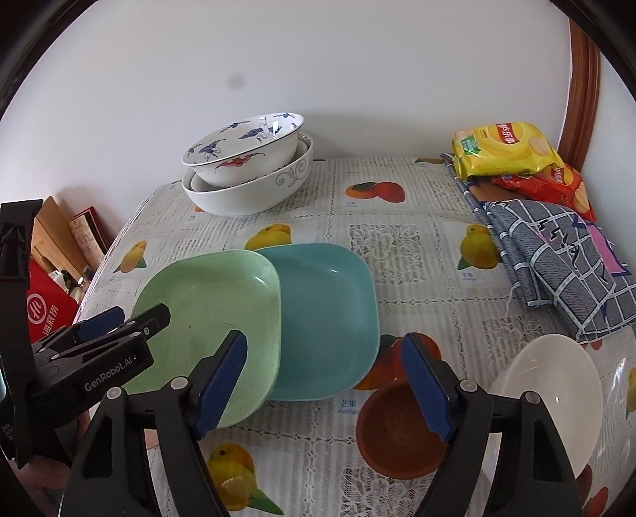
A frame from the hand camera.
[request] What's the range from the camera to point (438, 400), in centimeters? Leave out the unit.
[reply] 6.9
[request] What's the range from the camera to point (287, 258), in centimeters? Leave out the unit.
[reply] 24.0
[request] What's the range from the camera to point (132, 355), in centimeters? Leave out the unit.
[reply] 9.9
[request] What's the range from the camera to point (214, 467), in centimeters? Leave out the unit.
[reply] 13.7
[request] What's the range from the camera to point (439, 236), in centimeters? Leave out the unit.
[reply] 26.0
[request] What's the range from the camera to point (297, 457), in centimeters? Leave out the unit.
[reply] 14.4
